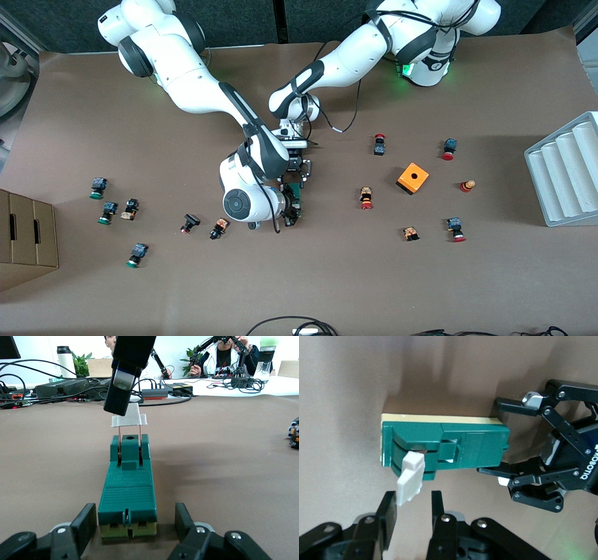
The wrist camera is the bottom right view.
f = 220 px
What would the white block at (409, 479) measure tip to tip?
Along its longest axis, the white block at (409, 479) measures 3.6 cm.

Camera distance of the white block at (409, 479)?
The range from the camera to the white block at (409, 479) is 14.8 cm.

